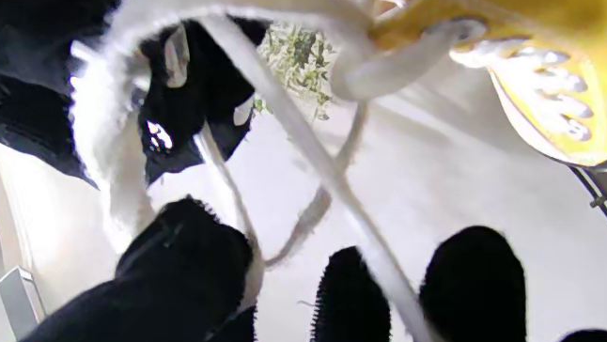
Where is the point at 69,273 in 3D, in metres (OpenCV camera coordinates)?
(-0.252, 0.111, 0.547)

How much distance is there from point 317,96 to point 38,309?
0.374 m

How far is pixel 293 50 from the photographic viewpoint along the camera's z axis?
534 mm

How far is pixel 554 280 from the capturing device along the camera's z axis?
39.7 cm

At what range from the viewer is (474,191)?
44.2 cm

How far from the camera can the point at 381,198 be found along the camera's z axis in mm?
468

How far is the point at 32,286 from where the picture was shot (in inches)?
21.91

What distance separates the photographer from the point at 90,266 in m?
0.540

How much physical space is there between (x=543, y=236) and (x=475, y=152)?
0.092m

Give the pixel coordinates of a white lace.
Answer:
(108, 125)

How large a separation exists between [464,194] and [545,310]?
117mm

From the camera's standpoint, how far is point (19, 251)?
57.5 centimetres

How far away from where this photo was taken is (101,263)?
535 millimetres

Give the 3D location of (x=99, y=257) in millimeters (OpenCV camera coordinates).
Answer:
(-215, 93, 538)

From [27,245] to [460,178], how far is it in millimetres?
469
